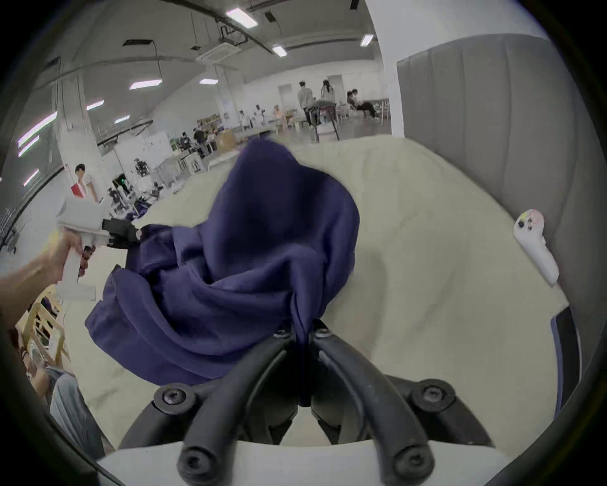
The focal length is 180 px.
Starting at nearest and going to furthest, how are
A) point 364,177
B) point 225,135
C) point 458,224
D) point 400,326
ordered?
point 400,326
point 458,224
point 364,177
point 225,135

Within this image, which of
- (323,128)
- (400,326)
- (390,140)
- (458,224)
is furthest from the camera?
(323,128)

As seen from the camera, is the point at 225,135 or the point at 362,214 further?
the point at 225,135

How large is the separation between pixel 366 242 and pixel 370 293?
0.08 meters

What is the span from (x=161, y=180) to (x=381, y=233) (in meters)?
6.22

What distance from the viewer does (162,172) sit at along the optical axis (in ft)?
13.33

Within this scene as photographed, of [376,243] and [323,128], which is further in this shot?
[323,128]

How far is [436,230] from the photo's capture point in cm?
21.8

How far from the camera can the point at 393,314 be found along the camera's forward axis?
15.3 centimetres

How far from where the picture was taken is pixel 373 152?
51.9cm

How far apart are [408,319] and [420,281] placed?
0.05 meters

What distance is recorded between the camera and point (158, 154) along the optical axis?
3884 mm

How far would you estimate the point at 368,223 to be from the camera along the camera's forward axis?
0.852 ft

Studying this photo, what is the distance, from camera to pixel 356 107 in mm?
5152

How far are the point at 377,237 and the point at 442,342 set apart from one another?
15.5 centimetres

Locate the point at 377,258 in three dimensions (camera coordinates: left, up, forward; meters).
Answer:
(-0.091, -0.018, 0.208)

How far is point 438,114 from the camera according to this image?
1.197 feet

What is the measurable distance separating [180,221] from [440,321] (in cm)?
60.2

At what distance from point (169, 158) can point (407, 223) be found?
570.3cm

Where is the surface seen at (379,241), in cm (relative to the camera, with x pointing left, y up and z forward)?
(-10.1, 0.3, 22.8)

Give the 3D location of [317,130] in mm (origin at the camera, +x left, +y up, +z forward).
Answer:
(-221, 1830, 2560)

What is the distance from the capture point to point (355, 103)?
5091 mm
